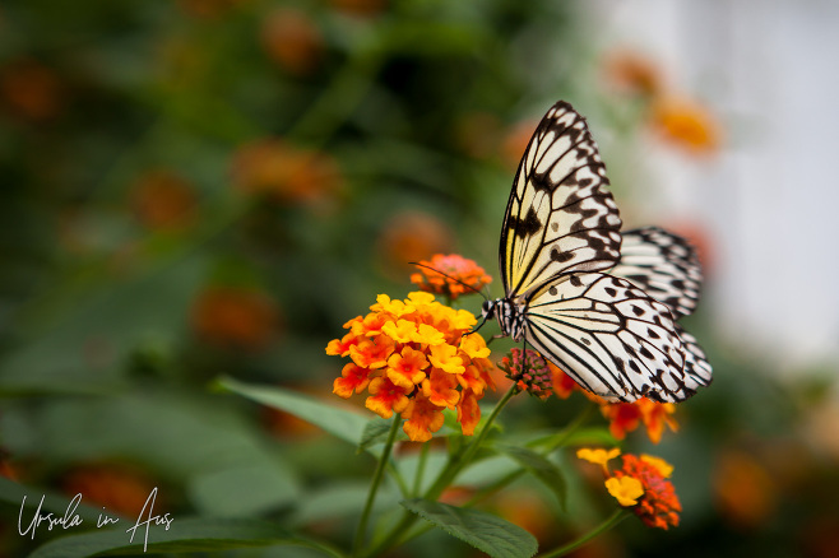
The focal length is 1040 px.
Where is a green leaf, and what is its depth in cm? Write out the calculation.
Pixel: (302, 408)
Edges: (217, 380), (364, 429)
Size in pixels = √((364 − 217)² + (429 − 380)²) = 155 px
True size ≈ 3.5 cm
Distance from the camera = focal length × true size / size in pixels = 1040 × 3.5 / 155 = 23.5 cm
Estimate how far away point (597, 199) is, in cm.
23.0
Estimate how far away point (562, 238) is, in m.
0.236
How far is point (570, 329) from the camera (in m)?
0.244
